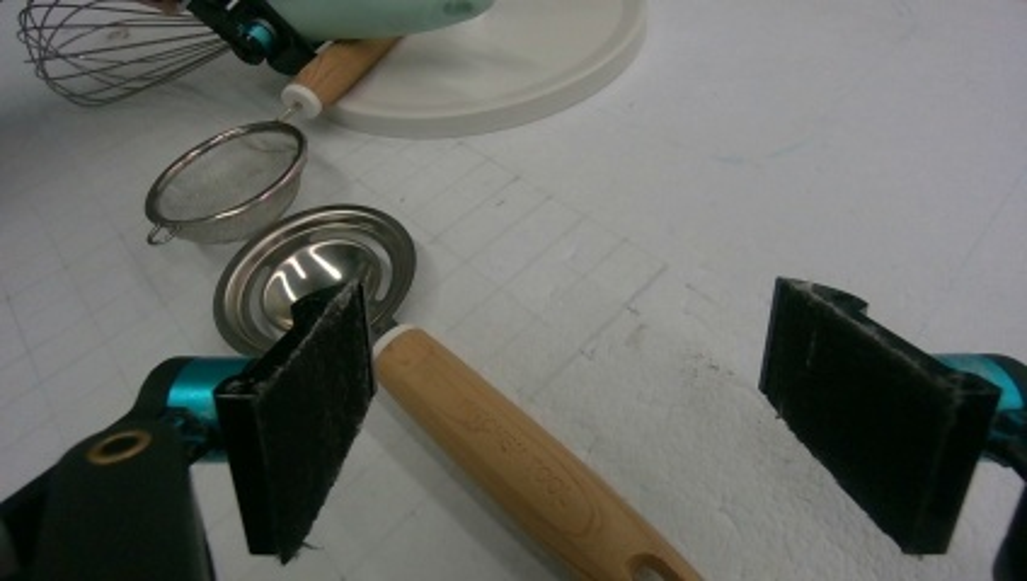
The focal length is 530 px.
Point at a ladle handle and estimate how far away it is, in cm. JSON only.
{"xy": [509, 473], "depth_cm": 13.5}
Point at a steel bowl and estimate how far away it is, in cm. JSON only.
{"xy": [313, 274], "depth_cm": 19.5}
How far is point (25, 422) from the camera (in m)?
0.183
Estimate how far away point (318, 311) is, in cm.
8.4
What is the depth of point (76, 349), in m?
0.200
